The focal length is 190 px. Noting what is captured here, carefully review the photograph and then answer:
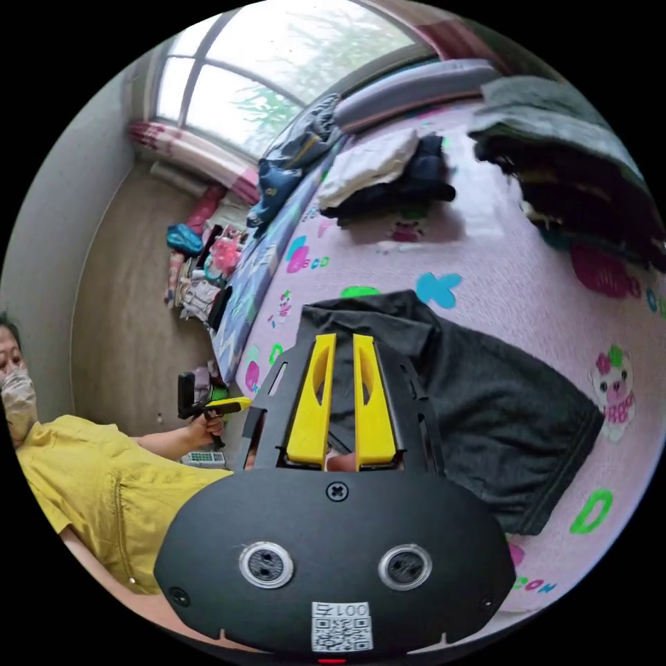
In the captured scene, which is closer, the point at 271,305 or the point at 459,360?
the point at 459,360

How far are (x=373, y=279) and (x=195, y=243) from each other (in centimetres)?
290.3

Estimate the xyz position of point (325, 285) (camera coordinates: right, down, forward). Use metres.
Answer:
(-0.033, -0.172, 0.612)

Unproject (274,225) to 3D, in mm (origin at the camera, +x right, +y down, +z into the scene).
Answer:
(-384, -713, 1075)

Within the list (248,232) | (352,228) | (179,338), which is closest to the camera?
(352,228)

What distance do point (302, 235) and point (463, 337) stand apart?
833 millimetres

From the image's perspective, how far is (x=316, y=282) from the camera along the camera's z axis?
0.65 m

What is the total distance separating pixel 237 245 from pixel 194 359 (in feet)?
7.50

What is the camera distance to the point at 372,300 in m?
0.43

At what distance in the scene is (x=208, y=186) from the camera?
2095mm

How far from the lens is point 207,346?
296.2 cm

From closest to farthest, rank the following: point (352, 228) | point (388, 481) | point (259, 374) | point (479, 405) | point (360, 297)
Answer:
point (388, 481), point (479, 405), point (360, 297), point (352, 228), point (259, 374)

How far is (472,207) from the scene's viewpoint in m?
0.32

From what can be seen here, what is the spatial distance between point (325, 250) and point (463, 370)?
1.963 feet

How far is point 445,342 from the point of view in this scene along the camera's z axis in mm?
311

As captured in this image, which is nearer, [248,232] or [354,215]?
[354,215]

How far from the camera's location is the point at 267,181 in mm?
975

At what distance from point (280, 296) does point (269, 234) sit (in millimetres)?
561

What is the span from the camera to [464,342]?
28.8 centimetres

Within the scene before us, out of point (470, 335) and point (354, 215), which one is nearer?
point (470, 335)

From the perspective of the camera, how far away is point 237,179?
1.82 metres

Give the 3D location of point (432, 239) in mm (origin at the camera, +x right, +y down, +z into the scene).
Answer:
(222, -226, 379)

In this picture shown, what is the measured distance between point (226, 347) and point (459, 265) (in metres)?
1.18
